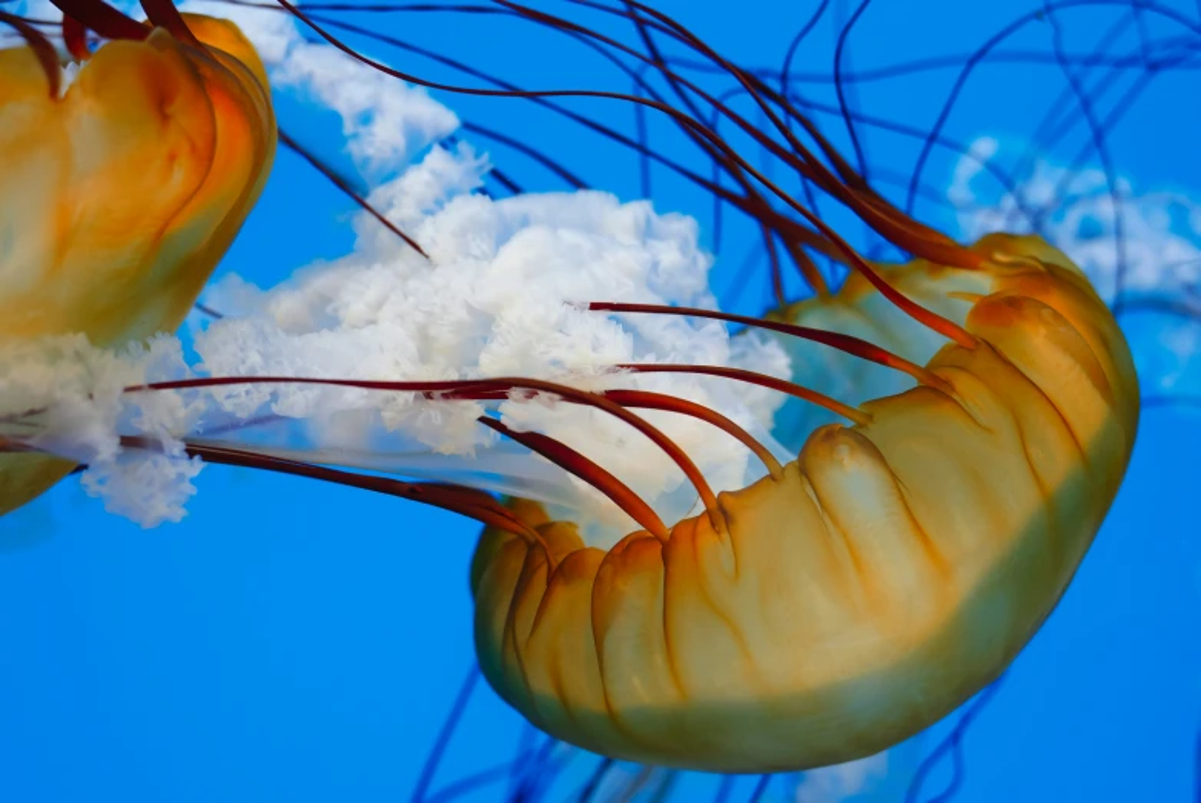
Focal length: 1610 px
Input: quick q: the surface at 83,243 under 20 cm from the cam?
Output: no
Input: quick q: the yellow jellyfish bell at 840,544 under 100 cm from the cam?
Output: yes
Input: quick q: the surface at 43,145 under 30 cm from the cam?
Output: no
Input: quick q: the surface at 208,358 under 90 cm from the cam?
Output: yes
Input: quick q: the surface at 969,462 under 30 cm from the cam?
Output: no
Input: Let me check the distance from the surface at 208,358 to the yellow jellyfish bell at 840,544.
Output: Straight line: 20 cm.
